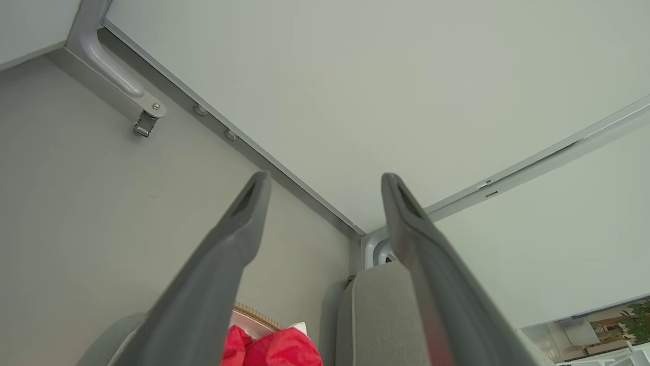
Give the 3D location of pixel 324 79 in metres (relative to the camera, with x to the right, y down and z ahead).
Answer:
(-0.002, -0.230, 0.613)

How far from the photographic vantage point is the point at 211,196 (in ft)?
1.968

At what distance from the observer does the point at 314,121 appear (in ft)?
2.254

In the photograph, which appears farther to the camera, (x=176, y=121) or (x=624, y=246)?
(x=624, y=246)

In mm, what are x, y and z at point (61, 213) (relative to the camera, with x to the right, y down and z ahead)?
(-376, 44, 378)

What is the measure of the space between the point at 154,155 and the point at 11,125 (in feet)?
0.690

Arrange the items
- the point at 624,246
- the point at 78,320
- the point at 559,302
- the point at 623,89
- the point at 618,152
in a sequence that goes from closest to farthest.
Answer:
1. the point at 78,320
2. the point at 623,89
3. the point at 618,152
4. the point at 624,246
5. the point at 559,302

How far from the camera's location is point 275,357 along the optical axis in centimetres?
39.3

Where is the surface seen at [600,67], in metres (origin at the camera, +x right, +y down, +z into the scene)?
(0.563, -0.235, 0.547)

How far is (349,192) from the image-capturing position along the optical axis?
0.836 metres

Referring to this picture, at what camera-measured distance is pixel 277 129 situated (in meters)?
0.710

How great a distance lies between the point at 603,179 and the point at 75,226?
3.771 ft

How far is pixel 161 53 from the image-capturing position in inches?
23.21

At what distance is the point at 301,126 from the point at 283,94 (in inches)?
3.65

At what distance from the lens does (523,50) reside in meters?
0.541

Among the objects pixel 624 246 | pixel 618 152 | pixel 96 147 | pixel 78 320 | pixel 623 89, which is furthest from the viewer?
pixel 624 246

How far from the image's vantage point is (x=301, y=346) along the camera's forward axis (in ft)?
1.418

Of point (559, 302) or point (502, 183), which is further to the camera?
point (559, 302)

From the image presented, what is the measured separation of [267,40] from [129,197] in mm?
398

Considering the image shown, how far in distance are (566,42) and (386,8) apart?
0.358 meters

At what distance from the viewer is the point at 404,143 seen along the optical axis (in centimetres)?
71.4

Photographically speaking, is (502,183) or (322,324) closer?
(322,324)

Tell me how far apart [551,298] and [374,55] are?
1.173 m
